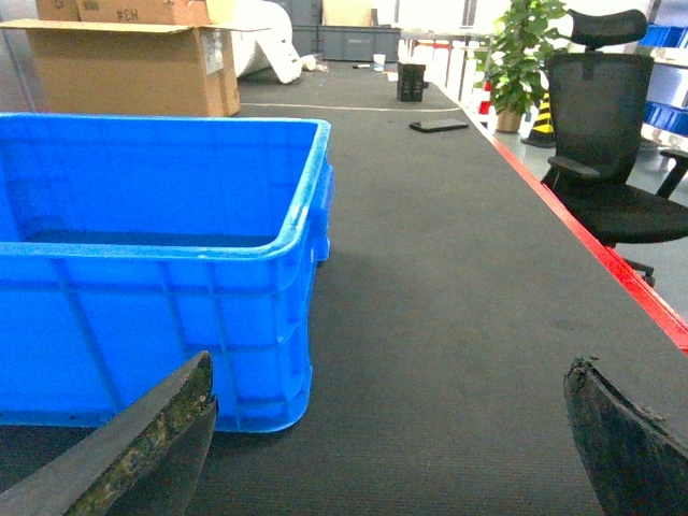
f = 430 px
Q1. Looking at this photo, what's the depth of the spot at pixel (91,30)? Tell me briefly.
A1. Maybe 977mm.

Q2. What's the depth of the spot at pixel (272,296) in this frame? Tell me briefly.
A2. Its depth is about 269mm.

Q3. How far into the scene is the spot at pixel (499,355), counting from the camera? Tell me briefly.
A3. That's 418mm.

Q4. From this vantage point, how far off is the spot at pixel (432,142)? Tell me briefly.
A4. 1075mm.

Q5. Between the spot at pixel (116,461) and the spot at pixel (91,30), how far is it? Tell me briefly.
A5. The distance is about 1206mm.

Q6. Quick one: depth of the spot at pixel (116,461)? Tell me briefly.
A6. Its depth is about 67mm.

